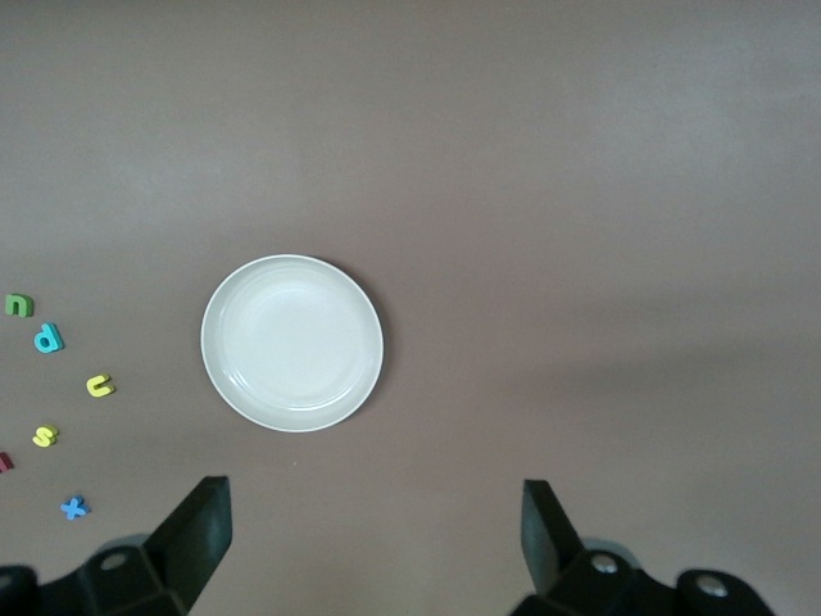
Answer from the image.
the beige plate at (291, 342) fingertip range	41.1 cm
